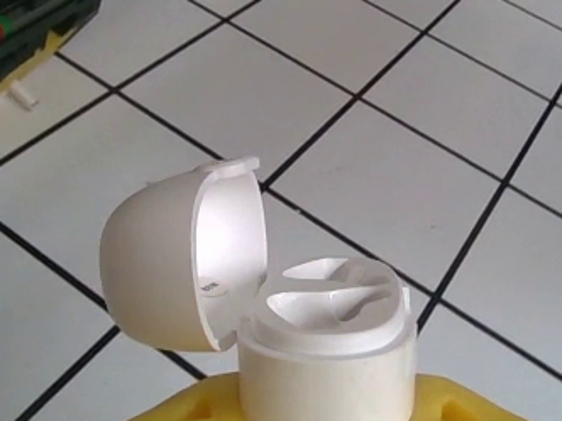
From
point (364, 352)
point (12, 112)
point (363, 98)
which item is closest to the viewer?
point (364, 352)

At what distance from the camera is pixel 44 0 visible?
0.872 feet

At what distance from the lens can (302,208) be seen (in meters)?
0.335

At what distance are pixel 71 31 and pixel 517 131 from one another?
10.50 inches

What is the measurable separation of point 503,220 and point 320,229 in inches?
4.11

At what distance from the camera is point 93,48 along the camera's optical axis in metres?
0.382

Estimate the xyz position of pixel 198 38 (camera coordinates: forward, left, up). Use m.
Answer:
(0.407, 0.050, 0.106)

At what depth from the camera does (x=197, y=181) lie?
87 millimetres

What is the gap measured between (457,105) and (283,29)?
0.122m

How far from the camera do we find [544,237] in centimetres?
35.4

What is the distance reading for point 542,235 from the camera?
355 millimetres

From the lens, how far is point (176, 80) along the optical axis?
0.378 m

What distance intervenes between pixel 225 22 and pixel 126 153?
13.4 centimetres

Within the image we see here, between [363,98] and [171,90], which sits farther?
[363,98]

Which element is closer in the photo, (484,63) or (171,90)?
(171,90)

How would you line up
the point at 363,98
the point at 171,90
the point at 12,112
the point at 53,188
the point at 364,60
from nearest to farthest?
the point at 53,188 → the point at 12,112 → the point at 171,90 → the point at 363,98 → the point at 364,60

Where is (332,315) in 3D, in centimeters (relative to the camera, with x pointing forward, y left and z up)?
(7.7, -0.6, -1.2)

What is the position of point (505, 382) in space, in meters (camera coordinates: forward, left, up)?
(0.292, -0.098, -0.075)

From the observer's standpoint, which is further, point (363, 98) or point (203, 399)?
point (363, 98)

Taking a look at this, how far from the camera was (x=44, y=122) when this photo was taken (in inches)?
13.31

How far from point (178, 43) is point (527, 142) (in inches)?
8.72

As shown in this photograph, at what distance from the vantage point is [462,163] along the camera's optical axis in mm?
380

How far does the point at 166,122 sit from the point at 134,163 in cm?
3.5
